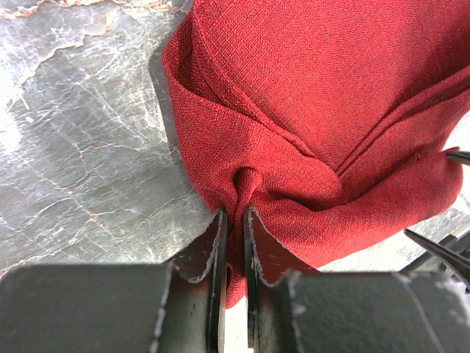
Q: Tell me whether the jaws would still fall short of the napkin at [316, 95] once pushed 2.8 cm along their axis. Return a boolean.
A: true
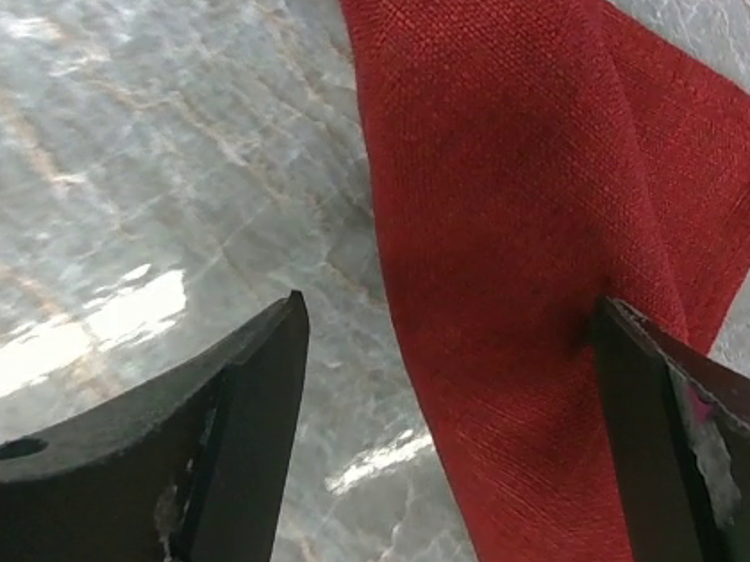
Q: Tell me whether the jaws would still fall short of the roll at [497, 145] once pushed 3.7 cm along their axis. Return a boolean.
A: false
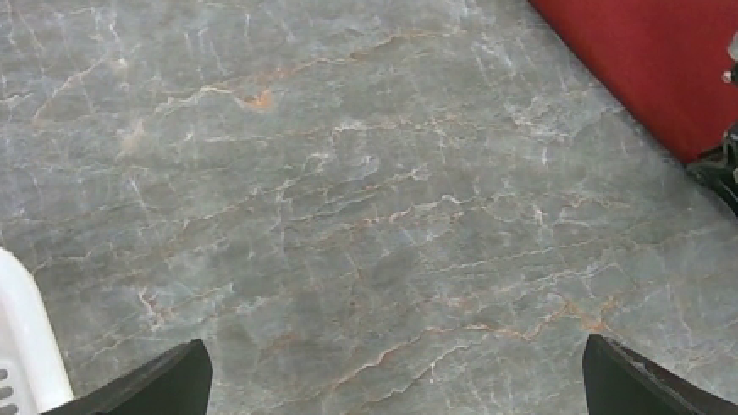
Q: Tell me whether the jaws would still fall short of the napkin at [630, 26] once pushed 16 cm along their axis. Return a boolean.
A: true
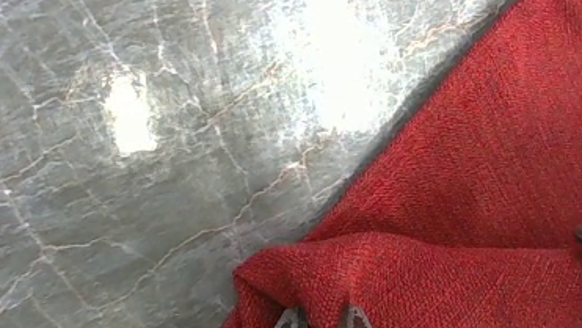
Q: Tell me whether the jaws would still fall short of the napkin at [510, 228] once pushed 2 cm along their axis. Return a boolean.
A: true
